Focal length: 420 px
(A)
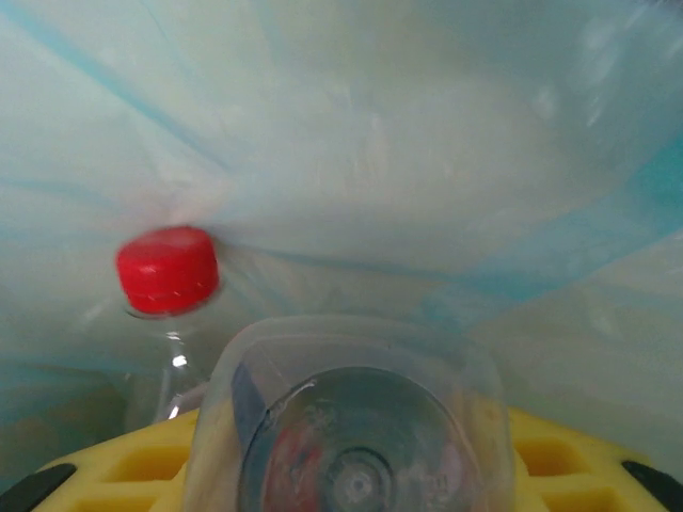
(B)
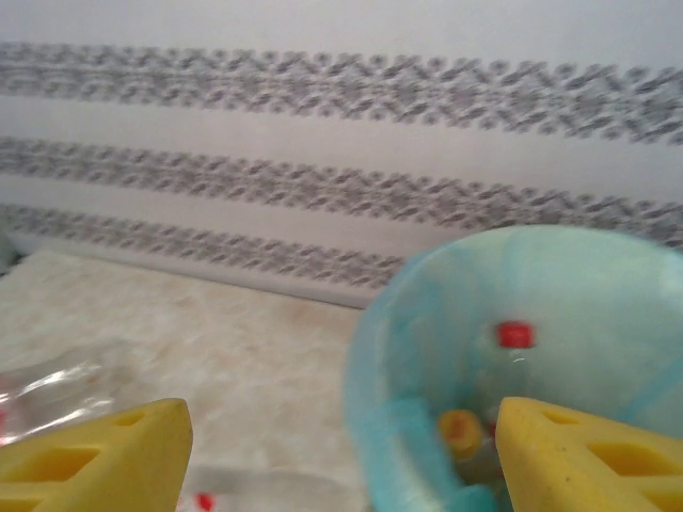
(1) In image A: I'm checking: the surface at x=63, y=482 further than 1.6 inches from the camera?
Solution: Yes.
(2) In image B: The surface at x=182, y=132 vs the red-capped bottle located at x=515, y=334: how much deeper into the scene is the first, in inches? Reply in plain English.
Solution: Estimated 7.4 inches.
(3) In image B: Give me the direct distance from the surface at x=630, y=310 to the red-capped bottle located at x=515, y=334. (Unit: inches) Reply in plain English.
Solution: I get 3.4 inches.
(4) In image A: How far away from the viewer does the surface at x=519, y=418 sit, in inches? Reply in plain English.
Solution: Looks like 3.0 inches.
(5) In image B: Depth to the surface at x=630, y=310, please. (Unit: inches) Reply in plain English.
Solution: The surface at x=630, y=310 sits about 12.6 inches away.
